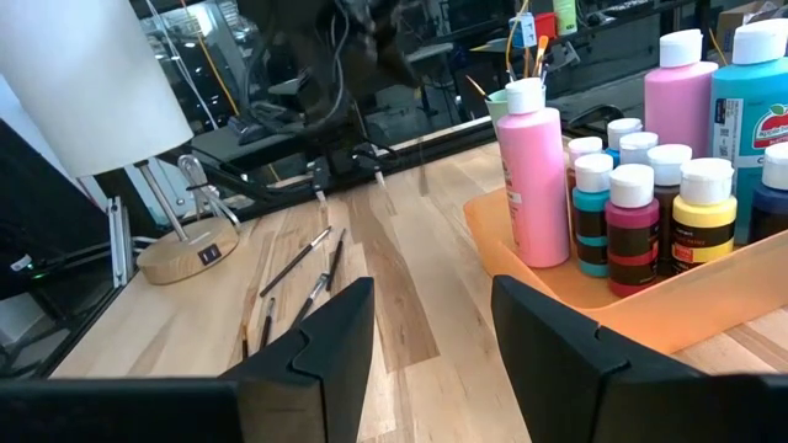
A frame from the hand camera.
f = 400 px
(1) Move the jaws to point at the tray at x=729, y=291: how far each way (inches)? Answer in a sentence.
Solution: Getting the TCP in line with the tray at x=729, y=291 takes 7.3 in right and 2.6 in down.
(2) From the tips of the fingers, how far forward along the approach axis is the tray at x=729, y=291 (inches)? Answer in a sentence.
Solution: The fingertips would come level with the tray at x=729, y=291 after a forward move of 4.4 in.
